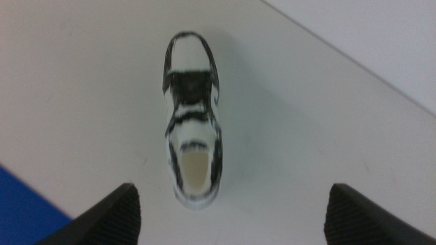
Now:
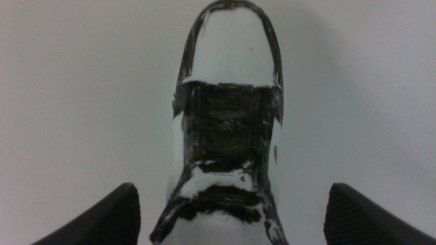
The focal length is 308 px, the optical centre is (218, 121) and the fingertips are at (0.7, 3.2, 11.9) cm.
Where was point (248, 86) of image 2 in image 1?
[198, 71]
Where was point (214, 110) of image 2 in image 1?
[184, 83]
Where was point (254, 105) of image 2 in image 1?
[201, 79]
